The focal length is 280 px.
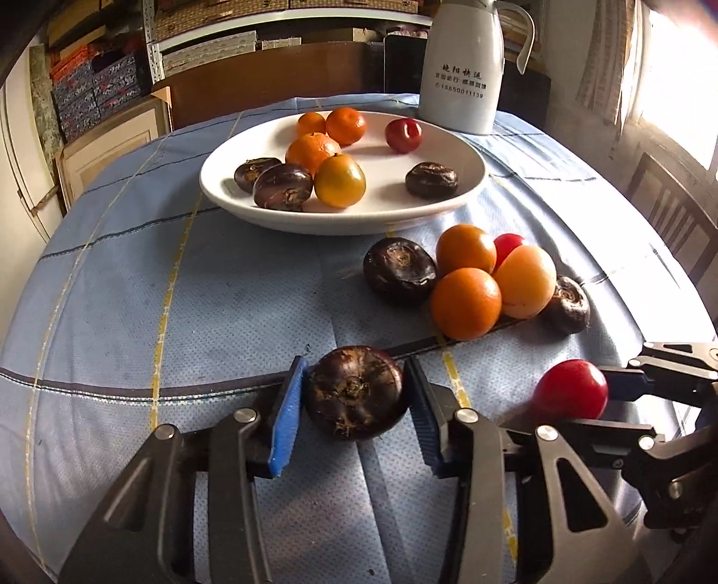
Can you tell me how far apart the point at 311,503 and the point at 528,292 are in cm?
14.4

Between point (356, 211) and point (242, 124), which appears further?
point (242, 124)

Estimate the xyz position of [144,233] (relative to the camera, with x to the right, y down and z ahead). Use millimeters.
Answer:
(-198, -58, 198)

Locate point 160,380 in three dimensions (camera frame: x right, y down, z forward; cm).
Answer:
(-10.7, 4.7, 12.0)

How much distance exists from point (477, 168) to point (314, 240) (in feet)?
0.50

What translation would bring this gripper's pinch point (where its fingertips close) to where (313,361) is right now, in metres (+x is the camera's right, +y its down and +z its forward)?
(-0.020, -0.002, 0.002)

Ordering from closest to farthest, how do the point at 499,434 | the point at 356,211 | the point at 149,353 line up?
the point at 499,434 < the point at 149,353 < the point at 356,211

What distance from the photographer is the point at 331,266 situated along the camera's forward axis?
0.17m

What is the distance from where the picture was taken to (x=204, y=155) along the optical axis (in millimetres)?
303

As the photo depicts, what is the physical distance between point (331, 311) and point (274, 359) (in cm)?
4.1

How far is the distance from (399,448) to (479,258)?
105mm

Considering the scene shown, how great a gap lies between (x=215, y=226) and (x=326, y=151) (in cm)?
10.8

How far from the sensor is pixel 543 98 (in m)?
0.92

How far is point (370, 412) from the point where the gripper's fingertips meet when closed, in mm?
35

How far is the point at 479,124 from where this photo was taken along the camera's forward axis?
361 mm

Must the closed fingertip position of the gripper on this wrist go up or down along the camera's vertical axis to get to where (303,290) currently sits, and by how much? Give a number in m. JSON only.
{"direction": "up", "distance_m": 0.037}

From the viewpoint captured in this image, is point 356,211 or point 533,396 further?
point 356,211

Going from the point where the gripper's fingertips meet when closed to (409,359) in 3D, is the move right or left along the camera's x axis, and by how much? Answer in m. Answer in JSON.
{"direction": "right", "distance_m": 0.023}

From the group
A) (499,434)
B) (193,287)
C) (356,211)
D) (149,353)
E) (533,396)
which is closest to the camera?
(499,434)

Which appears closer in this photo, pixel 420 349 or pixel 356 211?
pixel 420 349

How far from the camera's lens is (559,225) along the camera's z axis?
216 millimetres

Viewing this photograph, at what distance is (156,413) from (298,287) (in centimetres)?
11.1

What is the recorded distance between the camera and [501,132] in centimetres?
40.3

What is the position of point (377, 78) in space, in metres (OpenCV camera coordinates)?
(0.092, -0.908, 0.894)

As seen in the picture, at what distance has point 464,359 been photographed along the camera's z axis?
13.4 cm

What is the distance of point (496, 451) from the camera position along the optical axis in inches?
2.32

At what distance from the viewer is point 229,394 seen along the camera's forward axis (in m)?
0.12
